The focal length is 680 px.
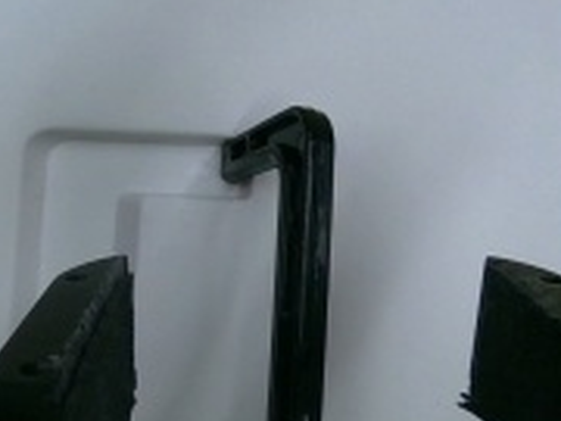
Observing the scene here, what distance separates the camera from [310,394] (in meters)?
0.12

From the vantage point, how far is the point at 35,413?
68 mm

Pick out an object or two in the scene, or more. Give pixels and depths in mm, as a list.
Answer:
- black handle [294,372]: 126 mm

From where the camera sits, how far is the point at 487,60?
0.587 feet

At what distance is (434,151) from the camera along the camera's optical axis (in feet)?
0.58

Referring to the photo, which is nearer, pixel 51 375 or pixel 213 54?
pixel 51 375

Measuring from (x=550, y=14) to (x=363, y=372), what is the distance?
103 mm

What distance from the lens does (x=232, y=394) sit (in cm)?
16.7

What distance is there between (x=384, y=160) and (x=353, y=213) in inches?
0.62

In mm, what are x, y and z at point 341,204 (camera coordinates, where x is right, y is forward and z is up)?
(15, 174, 1)

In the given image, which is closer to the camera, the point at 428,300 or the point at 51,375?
the point at 51,375

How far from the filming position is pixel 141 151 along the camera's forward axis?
0.18m

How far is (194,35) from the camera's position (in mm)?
179

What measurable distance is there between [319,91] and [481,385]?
0.317 ft

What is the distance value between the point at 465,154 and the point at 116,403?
0.12 metres

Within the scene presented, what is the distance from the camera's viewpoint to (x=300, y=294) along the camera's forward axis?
0.13 meters

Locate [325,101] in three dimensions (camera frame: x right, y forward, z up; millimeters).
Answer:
(11, 177, 28)
